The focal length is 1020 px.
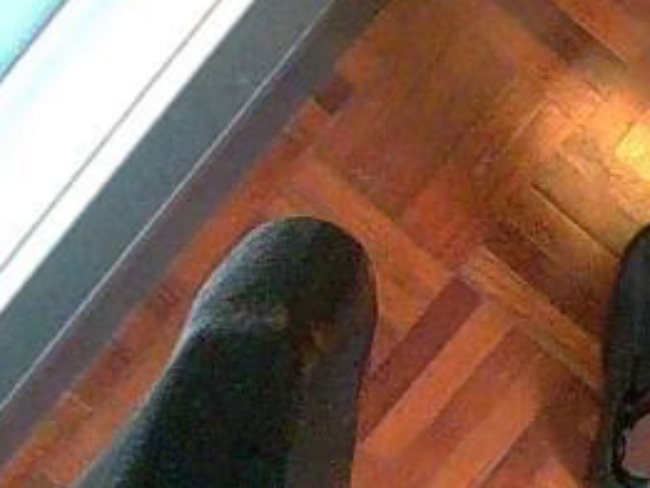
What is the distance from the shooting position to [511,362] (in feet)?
2.081

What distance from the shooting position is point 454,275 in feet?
2.099

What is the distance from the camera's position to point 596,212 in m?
0.624

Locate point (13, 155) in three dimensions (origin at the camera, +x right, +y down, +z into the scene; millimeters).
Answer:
(-162, -48, 581)

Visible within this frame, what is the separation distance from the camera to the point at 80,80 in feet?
1.902

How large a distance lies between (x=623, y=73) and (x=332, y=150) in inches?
7.51

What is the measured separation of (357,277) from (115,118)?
20.86 inches

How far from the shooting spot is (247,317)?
83 millimetres

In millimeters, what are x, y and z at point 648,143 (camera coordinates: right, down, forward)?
(204, -64, 618)

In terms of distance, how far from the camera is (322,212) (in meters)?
0.652

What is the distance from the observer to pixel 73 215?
2.008ft

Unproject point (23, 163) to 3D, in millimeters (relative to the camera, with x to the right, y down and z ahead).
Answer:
(-159, -44, 588)

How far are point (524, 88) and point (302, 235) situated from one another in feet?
1.822

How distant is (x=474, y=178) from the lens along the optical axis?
2.090ft

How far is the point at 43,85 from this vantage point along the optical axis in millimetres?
568

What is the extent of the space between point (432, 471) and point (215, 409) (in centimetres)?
59.0

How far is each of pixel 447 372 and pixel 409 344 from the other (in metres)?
0.029

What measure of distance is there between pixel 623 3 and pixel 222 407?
23.75 inches
